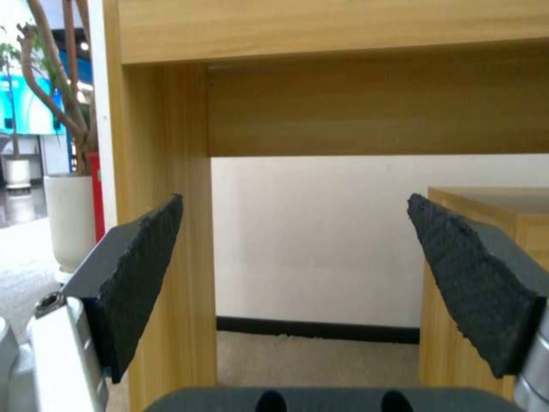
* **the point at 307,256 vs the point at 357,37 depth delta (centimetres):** 69.8
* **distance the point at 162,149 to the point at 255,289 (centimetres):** 67.7
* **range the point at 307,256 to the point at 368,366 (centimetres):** 36.4
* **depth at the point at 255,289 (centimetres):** 112.9
